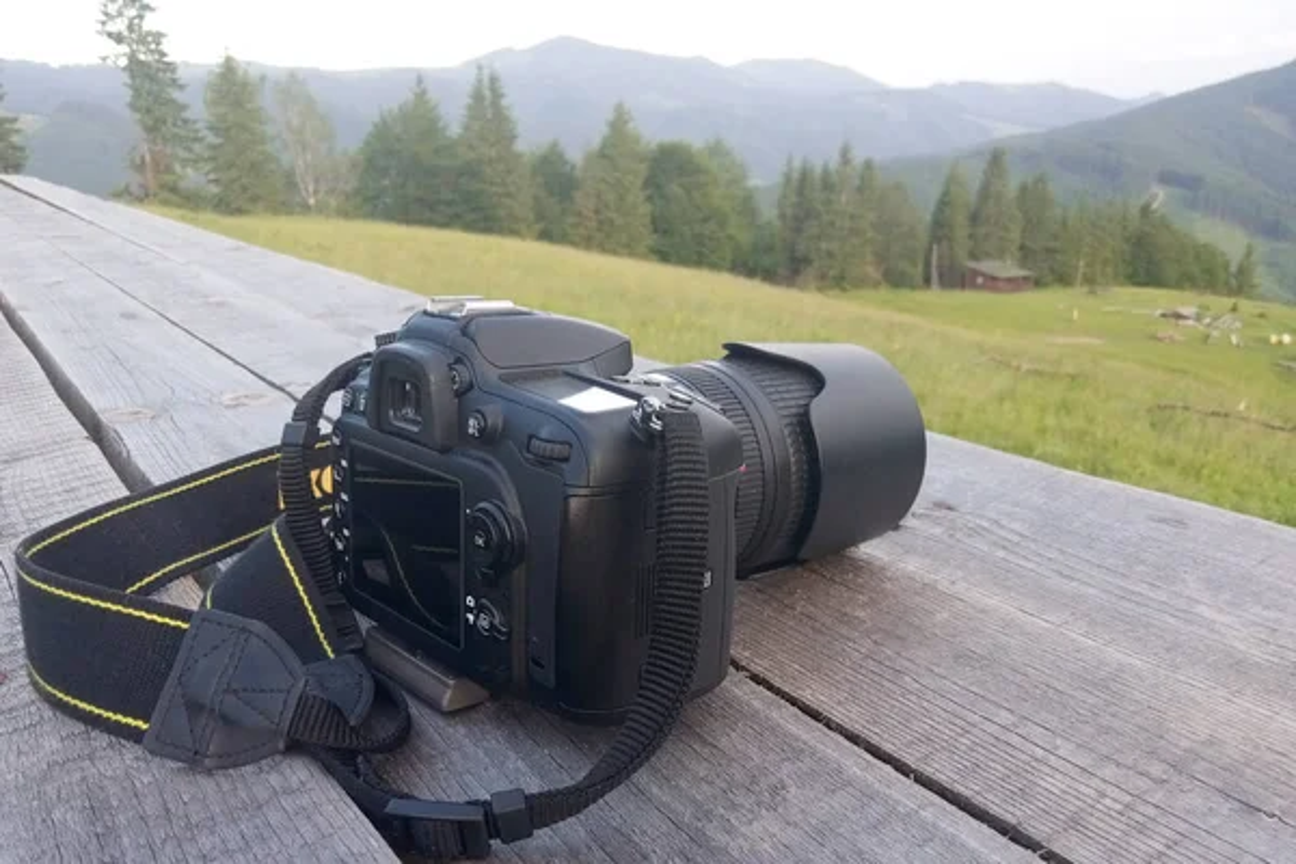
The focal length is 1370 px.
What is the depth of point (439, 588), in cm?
46.2
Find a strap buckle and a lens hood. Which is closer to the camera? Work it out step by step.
Strap buckle: pixel (448, 815), depth ≈ 38.8 cm
Lens hood: pixel (854, 441), depth ≈ 54.9 cm
Compare the depths: 38.8 < 54.9
Answer: strap buckle
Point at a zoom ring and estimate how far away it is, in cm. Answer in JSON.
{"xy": [795, 437], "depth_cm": 54.8}
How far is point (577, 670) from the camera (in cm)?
43.0
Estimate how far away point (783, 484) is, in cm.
53.5
